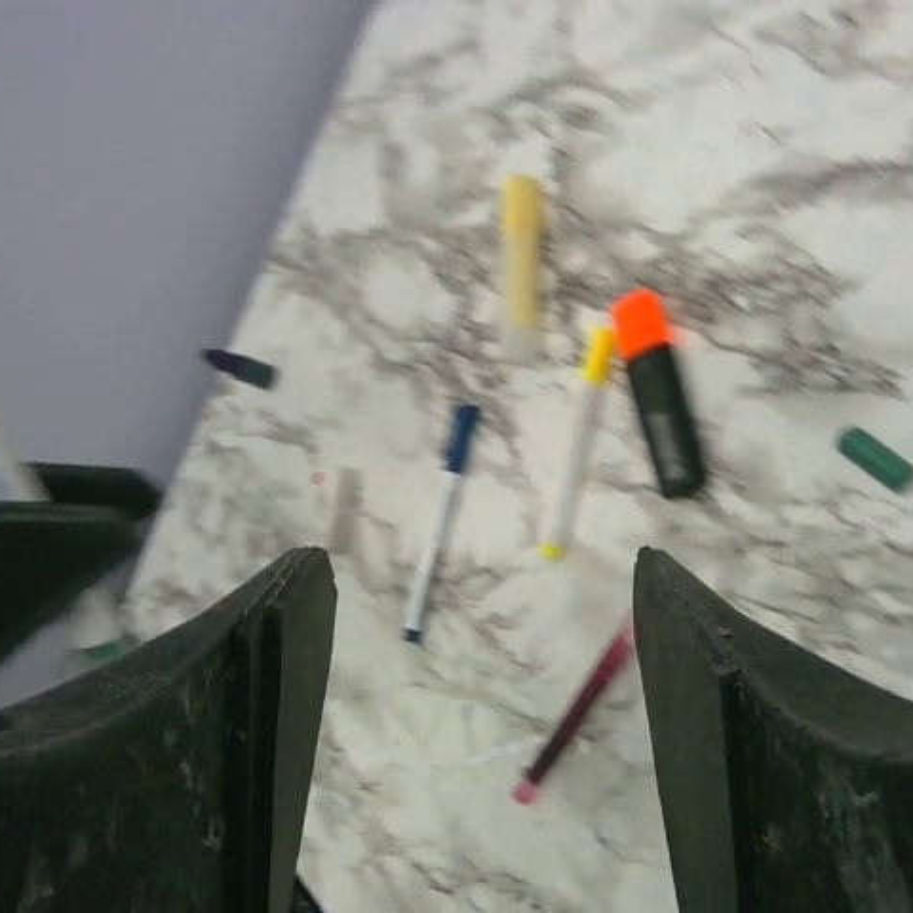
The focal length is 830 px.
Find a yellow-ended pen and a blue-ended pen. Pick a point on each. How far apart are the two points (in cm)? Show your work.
Yellow-ended pen: pixel (586, 423), depth ≈ 42.9 cm
Blue-ended pen: pixel (463, 423), depth ≈ 48.5 cm
Difference in the image plane ≈ 6.7 cm
Depth difference = 48.5 − 42.9 = 5.6 cm
Straight-line distance = √(difference in the image plane² + depth difference²) = √(6.7² + 5.6²) = 8.7 cm
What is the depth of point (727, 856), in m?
0.082
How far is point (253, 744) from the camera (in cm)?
10.1
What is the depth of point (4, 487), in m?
0.202
